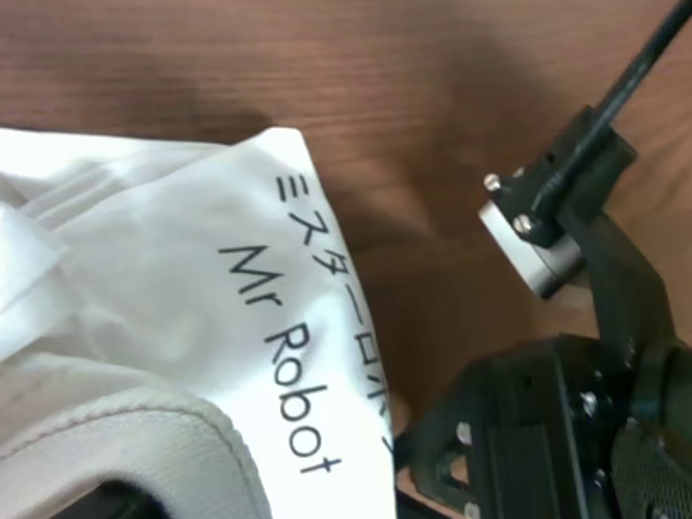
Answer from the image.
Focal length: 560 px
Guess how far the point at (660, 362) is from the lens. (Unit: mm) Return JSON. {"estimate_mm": 128}
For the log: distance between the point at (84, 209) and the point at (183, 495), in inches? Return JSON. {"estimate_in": 5.3}
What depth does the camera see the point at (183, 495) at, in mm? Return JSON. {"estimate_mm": 89}
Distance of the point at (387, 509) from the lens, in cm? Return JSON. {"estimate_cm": 17.8}
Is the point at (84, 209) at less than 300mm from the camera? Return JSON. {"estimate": true}
